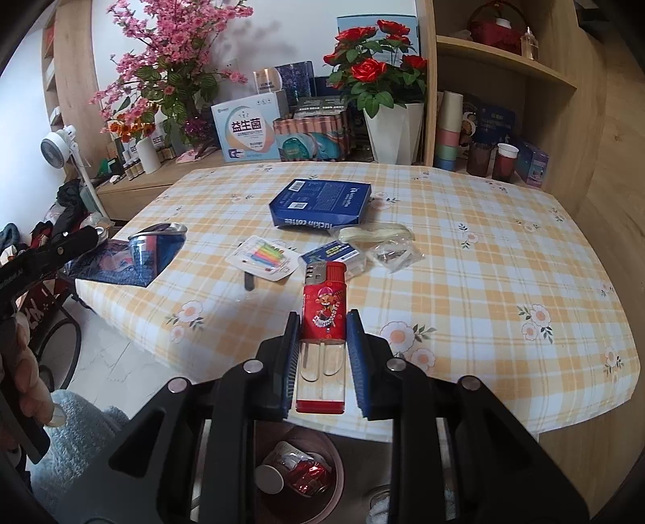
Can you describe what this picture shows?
Black gripper jaws hold a red lighter in front of a table with a yellow checked floral cloth, with packets and a blue box on it and flowers and boxes behind.

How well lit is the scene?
Brightly and evenly lit

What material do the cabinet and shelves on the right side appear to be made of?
Light-coloured wood

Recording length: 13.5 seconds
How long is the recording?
13.5 seconds

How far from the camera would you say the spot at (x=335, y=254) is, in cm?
approximately 32.1 cm

